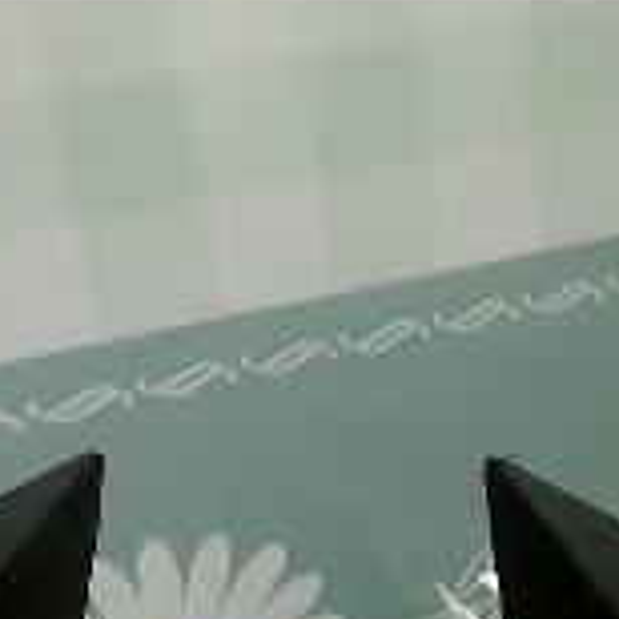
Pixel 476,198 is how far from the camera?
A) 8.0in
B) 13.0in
B
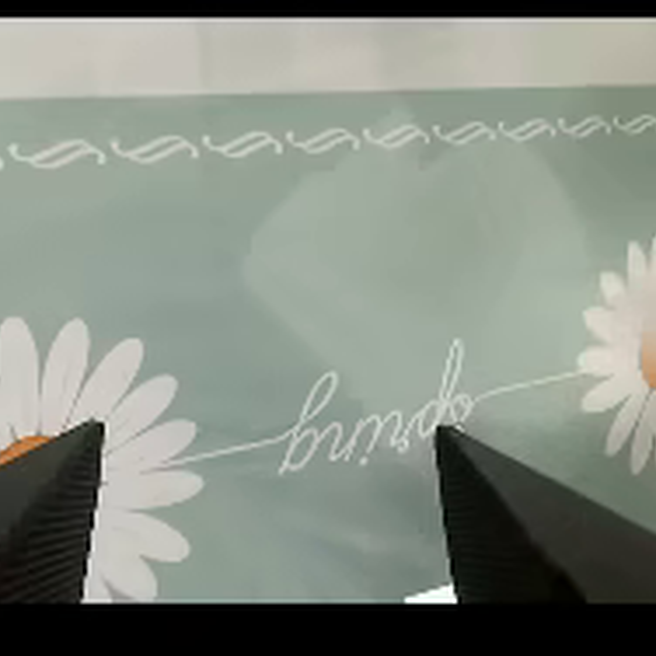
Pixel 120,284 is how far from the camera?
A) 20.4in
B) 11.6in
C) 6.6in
B
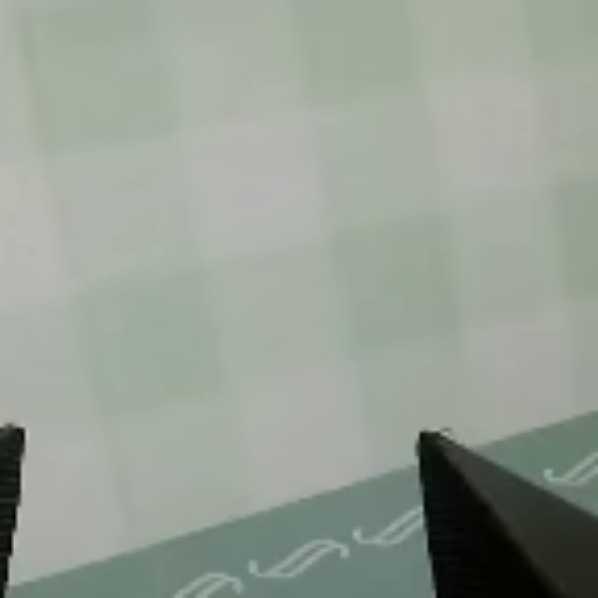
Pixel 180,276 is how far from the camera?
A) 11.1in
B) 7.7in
A
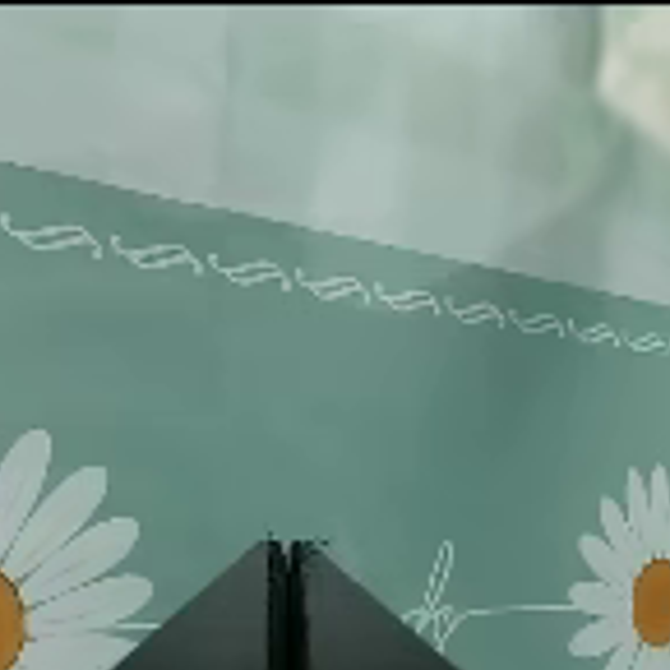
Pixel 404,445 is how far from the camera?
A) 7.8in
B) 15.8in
B
